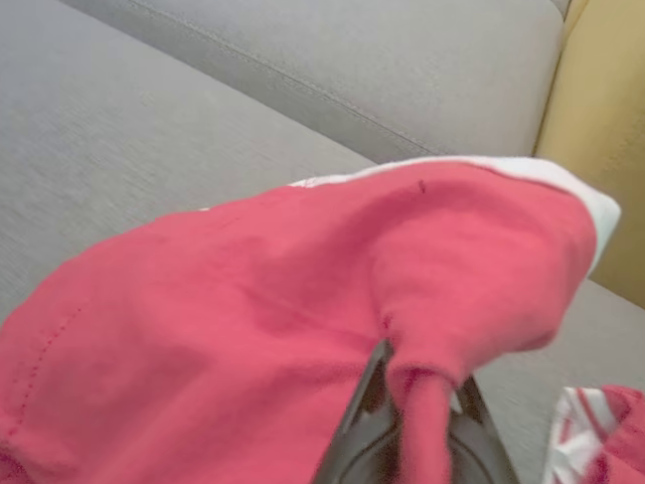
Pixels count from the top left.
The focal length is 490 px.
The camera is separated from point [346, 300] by 11.4 centimetres.
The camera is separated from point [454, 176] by 10.9 centimetres.
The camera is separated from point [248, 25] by 57.5 centimetres.
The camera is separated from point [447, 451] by 6.8 centimetres.
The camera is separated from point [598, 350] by 28.2 centimetres.
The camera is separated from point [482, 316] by 8.2 centimetres.
